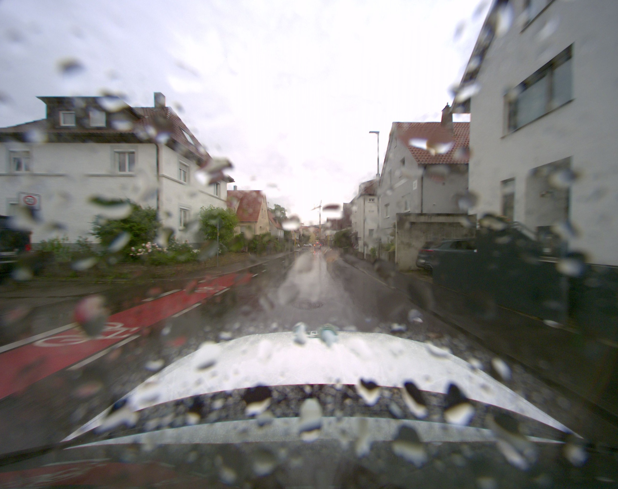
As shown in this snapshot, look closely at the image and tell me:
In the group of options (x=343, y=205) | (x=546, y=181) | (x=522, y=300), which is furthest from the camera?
(x=343, y=205)

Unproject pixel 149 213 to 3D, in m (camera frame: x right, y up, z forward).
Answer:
(-7.92, 1.43, 11.18)

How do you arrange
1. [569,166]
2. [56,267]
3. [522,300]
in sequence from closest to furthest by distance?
[522,300] → [569,166] → [56,267]

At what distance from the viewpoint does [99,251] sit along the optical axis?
1276 cm

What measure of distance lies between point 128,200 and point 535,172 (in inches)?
694

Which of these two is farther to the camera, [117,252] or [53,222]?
[53,222]

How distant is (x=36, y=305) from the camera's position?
587 cm

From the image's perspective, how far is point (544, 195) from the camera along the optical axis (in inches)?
263

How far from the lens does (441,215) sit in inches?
451

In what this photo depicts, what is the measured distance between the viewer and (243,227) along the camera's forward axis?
106ft

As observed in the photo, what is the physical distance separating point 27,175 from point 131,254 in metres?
8.57

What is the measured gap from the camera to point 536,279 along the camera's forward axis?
4.26 m

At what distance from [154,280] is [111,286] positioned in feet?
4.62

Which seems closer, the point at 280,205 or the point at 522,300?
the point at 522,300

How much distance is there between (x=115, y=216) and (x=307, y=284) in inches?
367

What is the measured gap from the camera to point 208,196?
59.1 ft

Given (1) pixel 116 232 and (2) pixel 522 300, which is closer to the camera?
(2) pixel 522 300

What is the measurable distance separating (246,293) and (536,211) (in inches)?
350

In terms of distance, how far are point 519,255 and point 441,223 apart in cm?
654

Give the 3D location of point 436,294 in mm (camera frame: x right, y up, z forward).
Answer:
(3370, -1377, 6308)

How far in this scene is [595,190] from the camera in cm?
500

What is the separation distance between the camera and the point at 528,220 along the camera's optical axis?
6.73m

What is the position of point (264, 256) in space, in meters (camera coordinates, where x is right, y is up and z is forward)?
(-5.87, -1.54, 27.94)
